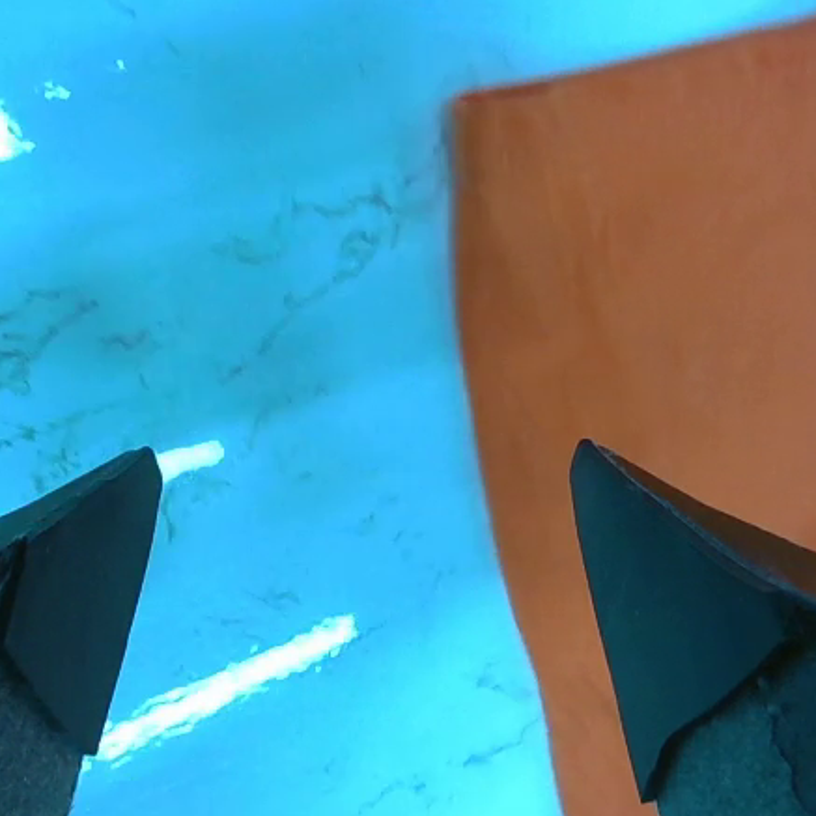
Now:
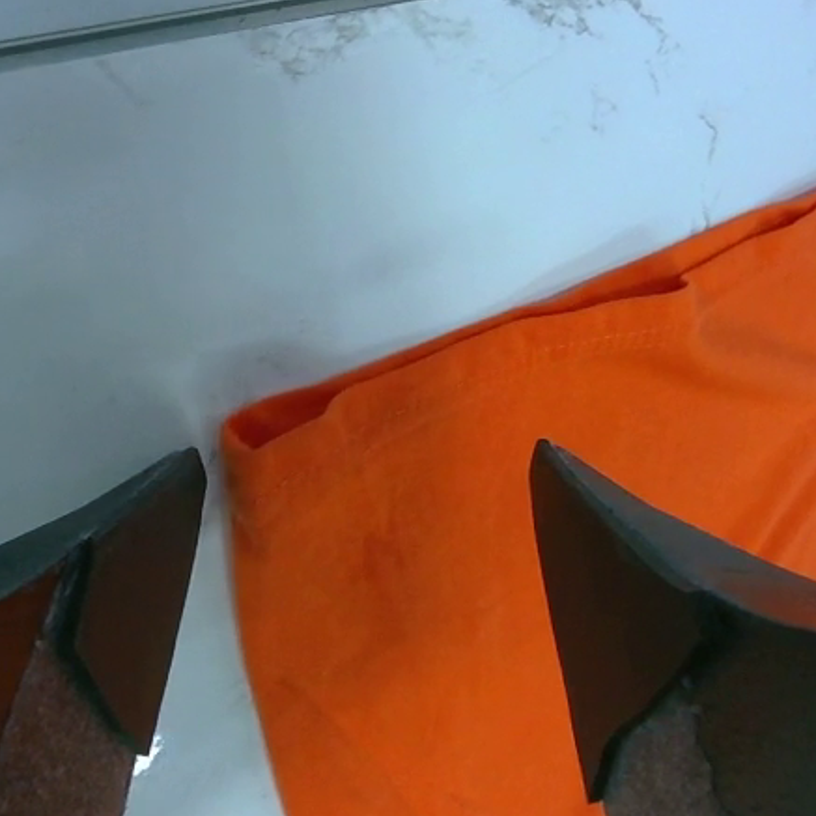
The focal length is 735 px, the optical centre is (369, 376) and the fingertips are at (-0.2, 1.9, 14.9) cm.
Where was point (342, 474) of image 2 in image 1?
[559, 164]
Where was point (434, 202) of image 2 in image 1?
out of view
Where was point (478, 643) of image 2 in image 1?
[684, 381]
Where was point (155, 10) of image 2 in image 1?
out of view
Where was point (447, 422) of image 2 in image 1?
[667, 138]
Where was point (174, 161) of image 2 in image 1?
out of view
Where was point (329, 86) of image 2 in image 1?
out of view
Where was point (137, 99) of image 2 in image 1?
out of view
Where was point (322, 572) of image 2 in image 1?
[537, 259]
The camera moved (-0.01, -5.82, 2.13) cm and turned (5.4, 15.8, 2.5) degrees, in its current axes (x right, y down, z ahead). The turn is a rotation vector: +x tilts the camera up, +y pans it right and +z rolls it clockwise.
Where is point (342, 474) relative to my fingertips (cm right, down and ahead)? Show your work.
Match in image 1: (559, 164)
Lens distortion: small
With the camera's turn undone = (559, 164) rotated by (-5.4, -15.8, -2.5) degrees = (343, 239)
Shift in y = 239 - 474 = -235 px
Pixels from centre = 239 - 376 = -137 px
Depth = (focal length * move down - pixels from centre * move ahead) / shift = (735 * (-5.82) - (-137) * 2.13) / (-235) = (-4277.7 - (-291.81)) / (-235) = -3985.89 / (-235) = 17.0 cm
Right of the camera = (x - centre x) * depth / focal length = (342 - 369) * 17.0 / 735 = -0.6 cm
Down from the camera = (y - centre y) * depth / focal length = (474 - 376) * 17.0 / 735 = 2.3 cm
Offset = (right, down, depth) - fingertips = (-0.6, 2.3, 17.0) - (-0.2, 1.9, 14.9) = (-0.4, 0.4, 2.1) cm
Between the fingers? no
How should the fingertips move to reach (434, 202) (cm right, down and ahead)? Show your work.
Match in image 1: out of view, so can't triangulate
Estimated depth ~ 17.6 cm
Right of the camera = (x - centre x) * depth / focal length = (434 - 369) * 17.6 / 735 = 1.6 cm
Down from the camera = (y - centre y) * depth / focal length = (202 - 376) * 17.6 / 735 = -4.2 cm
Offset = (right, down, depth) - fingertips = (1.6, -4.2, 17.6) - (-0.2, 1.9, 14.9) = (1.8, -6.1, 2.7) cm
Between the fingers? no
